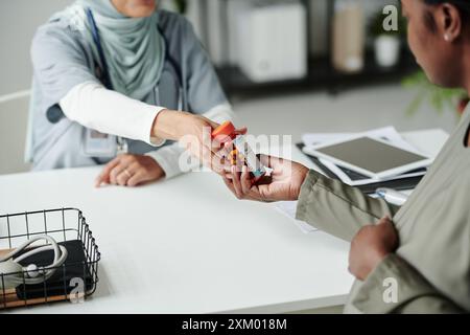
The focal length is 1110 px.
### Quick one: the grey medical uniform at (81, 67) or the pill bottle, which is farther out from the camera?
The grey medical uniform

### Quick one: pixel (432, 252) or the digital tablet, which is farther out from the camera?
The digital tablet

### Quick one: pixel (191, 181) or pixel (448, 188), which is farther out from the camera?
Pixel (191, 181)

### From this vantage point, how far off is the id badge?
~2.08 metres

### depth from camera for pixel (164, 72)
~2.17 metres

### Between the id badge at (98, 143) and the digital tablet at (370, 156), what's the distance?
~0.51 metres

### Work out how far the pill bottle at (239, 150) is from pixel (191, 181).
~0.24 metres

